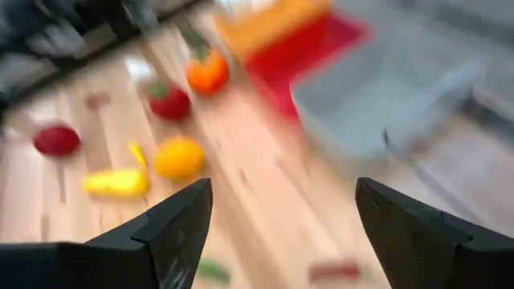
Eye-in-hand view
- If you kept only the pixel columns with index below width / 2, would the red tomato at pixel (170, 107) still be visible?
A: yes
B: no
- A
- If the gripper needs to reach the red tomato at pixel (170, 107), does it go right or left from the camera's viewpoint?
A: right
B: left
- B
